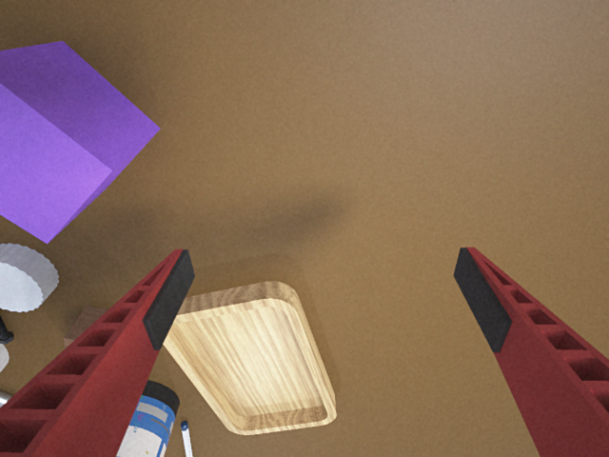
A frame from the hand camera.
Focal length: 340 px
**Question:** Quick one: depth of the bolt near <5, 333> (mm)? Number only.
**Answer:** 272

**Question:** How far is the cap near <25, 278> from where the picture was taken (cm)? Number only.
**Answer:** 22.3

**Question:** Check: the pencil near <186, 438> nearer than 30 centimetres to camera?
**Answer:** No

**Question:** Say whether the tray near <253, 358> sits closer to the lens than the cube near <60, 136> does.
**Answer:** No

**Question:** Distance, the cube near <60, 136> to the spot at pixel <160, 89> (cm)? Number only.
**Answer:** 6.0

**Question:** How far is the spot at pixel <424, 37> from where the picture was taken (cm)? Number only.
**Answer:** 16.3

